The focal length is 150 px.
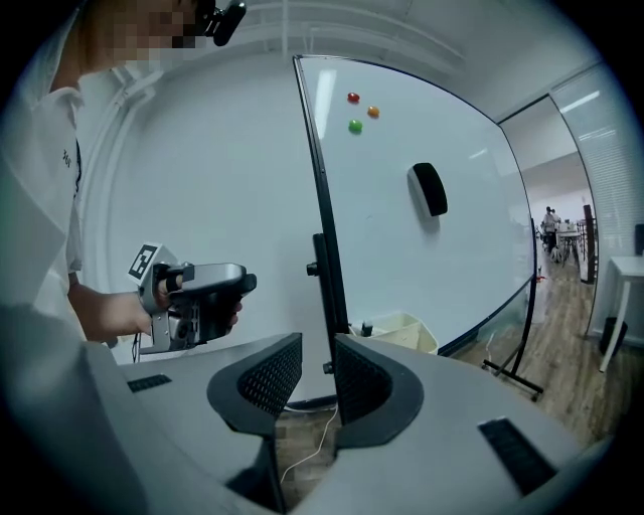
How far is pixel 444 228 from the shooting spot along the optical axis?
27.9 cm

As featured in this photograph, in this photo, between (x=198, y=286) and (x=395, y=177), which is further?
(x=395, y=177)

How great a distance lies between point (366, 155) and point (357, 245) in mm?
177

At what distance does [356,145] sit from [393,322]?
0.348 meters

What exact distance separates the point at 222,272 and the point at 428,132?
52.9cm

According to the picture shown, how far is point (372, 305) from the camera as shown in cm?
26.5

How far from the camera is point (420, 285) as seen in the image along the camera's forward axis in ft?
0.892

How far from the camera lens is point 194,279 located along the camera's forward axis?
0.495 ft

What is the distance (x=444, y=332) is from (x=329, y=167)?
0.451 meters

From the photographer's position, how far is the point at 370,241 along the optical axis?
0.855ft

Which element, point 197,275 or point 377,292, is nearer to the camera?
point 197,275

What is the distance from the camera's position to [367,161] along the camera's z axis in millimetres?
253

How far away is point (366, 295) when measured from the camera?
0.867ft

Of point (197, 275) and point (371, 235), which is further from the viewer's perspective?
point (371, 235)

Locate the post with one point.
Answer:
(325, 200)

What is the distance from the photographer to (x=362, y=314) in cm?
26.4

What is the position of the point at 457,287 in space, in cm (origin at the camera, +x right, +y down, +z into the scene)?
(32.6, 7.2, 28.9)

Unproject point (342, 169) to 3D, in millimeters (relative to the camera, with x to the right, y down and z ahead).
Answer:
(38, -159, 250)
